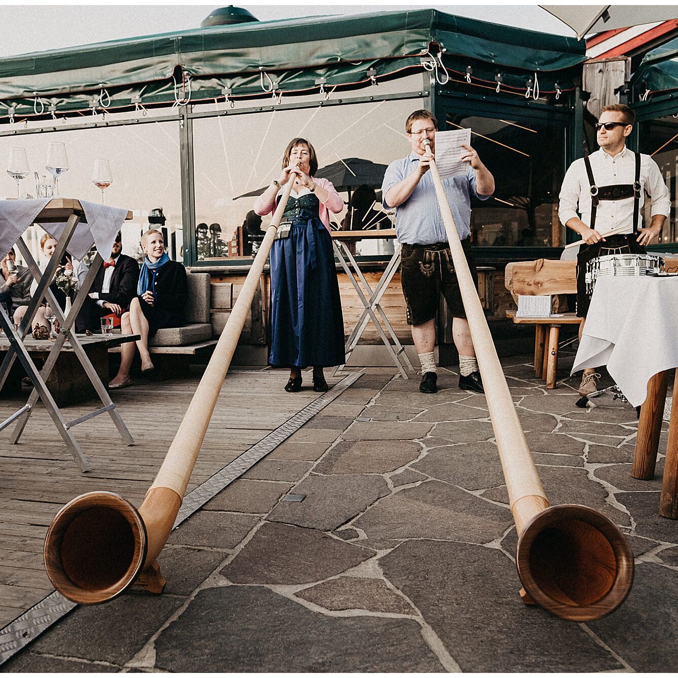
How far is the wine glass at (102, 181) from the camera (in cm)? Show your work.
Opposite edges: (107, 159), (103, 204)
Actual span ≈ 22.3 cm
Span in pixels = √((107 - 103)² + (204 - 159)²) = 45 px
Focal length ≈ 670 px
Depth = focal length × actual span / span in pixels = 670 × 22.3 / 45 = 332.0 cm
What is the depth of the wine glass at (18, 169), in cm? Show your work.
Opposite edges: (10, 151), (20, 197)
Actual span ≈ 21.7 cm
Span in pixels = √((20 - 10)² + (197 - 151)²) = 47 px
Depth = focal length × actual span / span in pixels = 670 × 21.7 / 47 = 309.3 cm
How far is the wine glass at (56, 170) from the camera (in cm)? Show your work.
Opposite edges: (61, 141), (55, 195)
Actual span ≈ 25.2 cm
Span in pixels = √((61 - 55)² + (195 - 141)²) = 54 px
Depth = focal length × actual span / span in pixels = 670 × 25.2 / 54 = 312.7 cm
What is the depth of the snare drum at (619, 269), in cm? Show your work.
Opposite edges: (584, 278), (662, 258)
Actual span ≈ 35.5 cm
Span in pixels = √((662 - 584)² + (278 - 258)²) = 81 px
Depth = focal length × actual span / span in pixels = 670 × 35.5 / 81 = 293.6 cm
